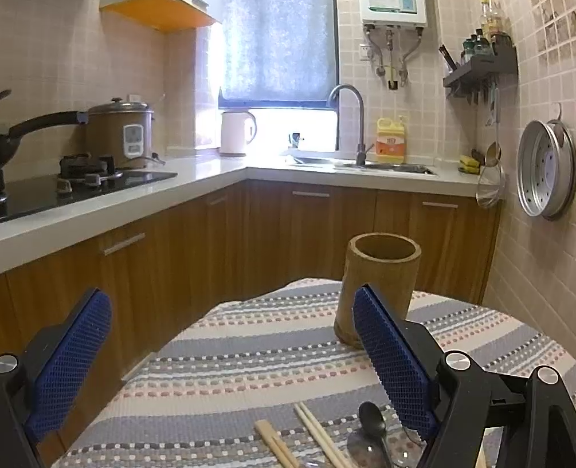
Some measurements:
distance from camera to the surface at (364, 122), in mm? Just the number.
1743
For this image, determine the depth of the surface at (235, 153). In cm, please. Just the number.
176.8
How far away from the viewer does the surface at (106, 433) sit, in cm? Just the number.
24.9
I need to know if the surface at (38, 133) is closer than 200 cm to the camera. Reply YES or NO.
YES
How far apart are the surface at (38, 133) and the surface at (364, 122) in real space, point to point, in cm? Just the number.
150.8
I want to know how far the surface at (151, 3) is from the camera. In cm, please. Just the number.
111.7
